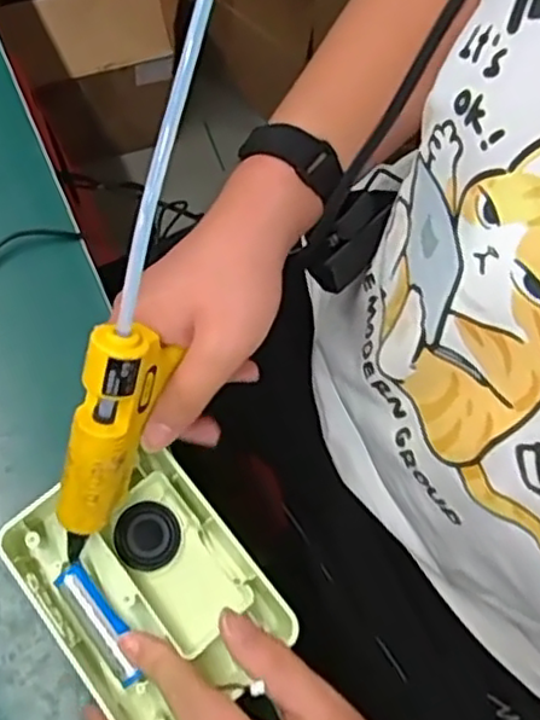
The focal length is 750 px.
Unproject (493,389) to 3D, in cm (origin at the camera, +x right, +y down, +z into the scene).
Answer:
(10.3, 1.1, 37.3)

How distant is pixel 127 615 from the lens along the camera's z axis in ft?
1.395

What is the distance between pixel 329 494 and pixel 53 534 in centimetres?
27.3

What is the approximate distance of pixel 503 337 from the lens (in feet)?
1.144

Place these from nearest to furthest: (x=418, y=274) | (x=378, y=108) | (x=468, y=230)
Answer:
1. (x=468, y=230)
2. (x=418, y=274)
3. (x=378, y=108)

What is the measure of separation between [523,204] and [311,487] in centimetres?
40.0

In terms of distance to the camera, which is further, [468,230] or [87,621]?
[87,621]

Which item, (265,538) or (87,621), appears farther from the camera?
(265,538)

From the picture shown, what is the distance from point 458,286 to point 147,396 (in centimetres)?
16.5

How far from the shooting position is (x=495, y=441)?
1.219 feet

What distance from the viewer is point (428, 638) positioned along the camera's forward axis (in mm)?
604

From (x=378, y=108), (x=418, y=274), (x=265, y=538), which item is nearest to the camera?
(x=418, y=274)

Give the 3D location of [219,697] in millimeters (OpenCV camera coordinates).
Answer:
(-28, 164, 399)

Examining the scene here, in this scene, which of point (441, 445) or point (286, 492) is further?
point (286, 492)

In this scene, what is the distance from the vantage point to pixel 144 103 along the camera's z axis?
48.50 inches

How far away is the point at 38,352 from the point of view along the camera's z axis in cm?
49.0

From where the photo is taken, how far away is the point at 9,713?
424 millimetres

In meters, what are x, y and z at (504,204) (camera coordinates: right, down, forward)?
(0.094, -0.065, 0.312)

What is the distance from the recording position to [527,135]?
0.292 m

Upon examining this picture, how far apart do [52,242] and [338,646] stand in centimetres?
36.9

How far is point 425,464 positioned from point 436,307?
3.93 inches

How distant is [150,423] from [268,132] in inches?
6.97

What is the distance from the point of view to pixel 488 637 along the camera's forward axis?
1.786ft
